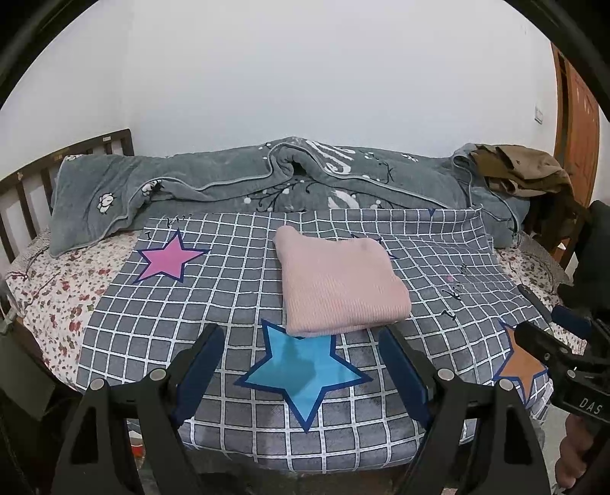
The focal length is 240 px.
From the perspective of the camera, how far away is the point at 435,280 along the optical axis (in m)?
0.438

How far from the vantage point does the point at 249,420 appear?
244mm

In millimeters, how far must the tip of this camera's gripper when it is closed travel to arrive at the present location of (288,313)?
194

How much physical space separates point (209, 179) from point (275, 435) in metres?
0.636

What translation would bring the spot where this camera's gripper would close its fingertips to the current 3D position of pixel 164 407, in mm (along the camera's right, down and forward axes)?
(-45, 13, -73)

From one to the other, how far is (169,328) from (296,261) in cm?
23.5

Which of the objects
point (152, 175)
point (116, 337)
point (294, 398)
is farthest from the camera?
point (152, 175)

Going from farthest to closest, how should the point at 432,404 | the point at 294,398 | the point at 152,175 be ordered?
1. the point at 152,175
2. the point at 294,398
3. the point at 432,404

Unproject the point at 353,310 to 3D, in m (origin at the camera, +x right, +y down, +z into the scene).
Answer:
(0.071, 0.062, 0.310)

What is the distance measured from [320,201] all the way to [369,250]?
0.808ft

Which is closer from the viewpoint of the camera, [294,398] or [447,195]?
[294,398]

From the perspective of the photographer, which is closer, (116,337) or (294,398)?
(294,398)

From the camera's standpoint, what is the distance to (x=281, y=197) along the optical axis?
62.4 centimetres

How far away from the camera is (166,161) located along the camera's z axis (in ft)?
2.145

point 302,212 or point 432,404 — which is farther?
point 302,212

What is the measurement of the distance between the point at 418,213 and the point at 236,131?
2.635ft

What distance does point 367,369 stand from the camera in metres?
0.285

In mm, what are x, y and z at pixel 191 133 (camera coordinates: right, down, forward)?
(-504, -604, 869)

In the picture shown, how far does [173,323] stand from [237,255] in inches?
8.54

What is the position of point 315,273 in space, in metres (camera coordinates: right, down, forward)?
(0.022, 0.014, 0.359)

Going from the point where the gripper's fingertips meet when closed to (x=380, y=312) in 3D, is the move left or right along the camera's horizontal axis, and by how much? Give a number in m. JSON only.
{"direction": "right", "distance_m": 0.109}

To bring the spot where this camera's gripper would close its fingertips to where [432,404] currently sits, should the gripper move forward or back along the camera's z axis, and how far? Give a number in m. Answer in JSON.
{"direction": "back", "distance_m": 0.068}

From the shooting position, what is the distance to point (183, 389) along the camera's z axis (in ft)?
0.223

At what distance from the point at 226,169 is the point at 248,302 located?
17.68 inches

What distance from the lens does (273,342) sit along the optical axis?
317 millimetres

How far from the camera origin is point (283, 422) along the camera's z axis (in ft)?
0.804

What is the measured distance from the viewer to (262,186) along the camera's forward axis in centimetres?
62.3
